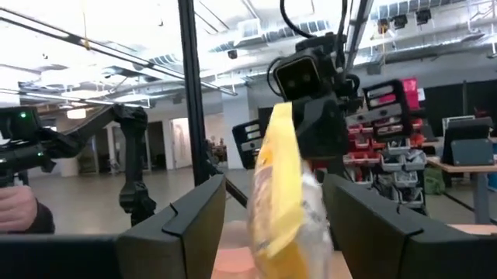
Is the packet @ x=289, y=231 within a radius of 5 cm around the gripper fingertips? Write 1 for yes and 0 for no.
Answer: 1
